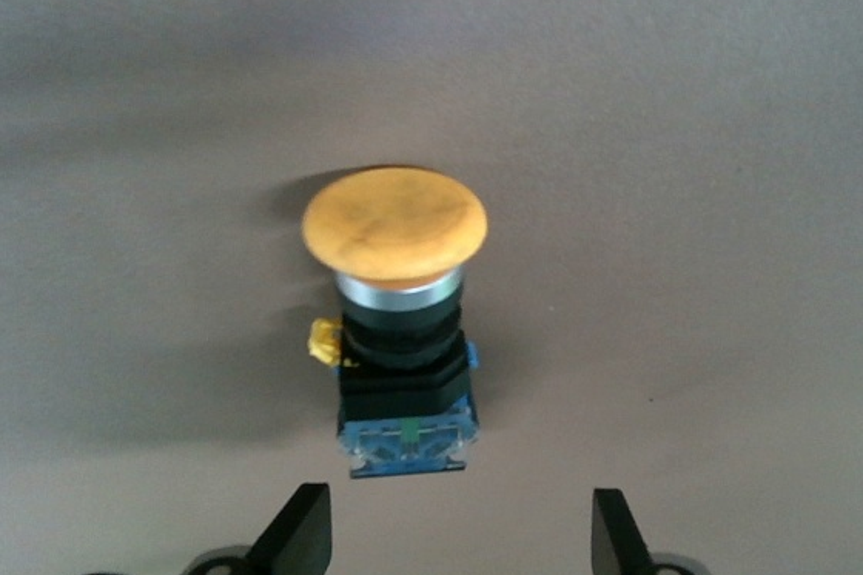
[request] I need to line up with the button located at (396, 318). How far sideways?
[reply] left: 12 millimetres
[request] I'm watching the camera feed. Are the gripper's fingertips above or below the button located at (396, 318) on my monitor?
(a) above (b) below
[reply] b
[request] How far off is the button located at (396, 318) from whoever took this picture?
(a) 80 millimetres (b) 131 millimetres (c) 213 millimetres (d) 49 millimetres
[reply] b
